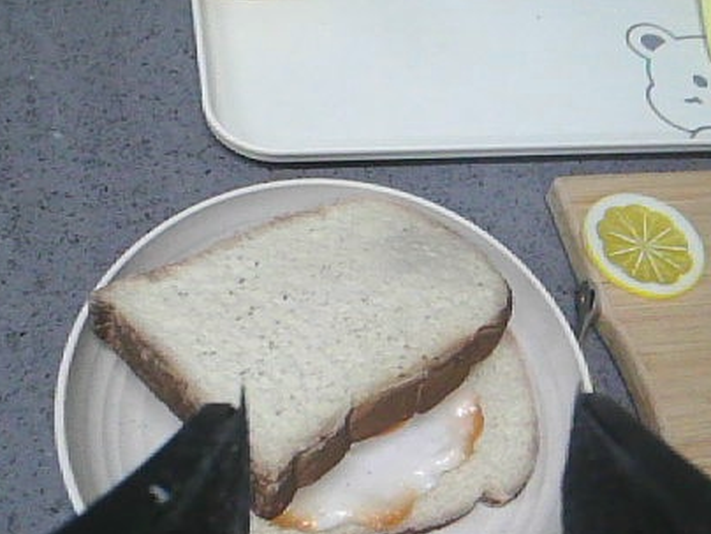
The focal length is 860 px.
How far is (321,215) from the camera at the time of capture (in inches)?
14.34

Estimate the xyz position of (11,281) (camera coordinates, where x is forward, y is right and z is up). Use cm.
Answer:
(35.9, -13.8, -0.6)

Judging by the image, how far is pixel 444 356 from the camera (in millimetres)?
315

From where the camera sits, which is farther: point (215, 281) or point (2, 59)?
point (2, 59)

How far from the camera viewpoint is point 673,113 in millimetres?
481

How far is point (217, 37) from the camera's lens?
1.509 ft

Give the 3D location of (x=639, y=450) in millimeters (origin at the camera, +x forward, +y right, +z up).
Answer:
(97, 32, -21)

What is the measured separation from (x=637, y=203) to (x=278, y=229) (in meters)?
0.18

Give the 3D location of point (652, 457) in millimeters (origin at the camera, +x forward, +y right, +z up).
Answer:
(95, 33, -21)

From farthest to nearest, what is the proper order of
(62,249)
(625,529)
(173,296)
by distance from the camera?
(62,249), (173,296), (625,529)

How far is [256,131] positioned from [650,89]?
0.23 m

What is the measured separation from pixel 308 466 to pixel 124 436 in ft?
0.26

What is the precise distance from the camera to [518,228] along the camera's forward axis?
41.6 cm

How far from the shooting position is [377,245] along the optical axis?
351mm

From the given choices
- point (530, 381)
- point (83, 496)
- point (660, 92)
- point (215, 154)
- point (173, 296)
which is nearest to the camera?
point (83, 496)

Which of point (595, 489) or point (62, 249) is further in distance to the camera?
point (62, 249)

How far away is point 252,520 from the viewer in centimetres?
29.5

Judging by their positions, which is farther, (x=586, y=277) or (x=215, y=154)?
(x=215, y=154)

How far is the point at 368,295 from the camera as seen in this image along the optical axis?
328 mm

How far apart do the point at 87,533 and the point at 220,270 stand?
25.0 cm

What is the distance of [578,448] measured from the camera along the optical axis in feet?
0.36

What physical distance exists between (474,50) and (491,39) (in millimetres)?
16

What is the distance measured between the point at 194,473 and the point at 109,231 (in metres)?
0.30
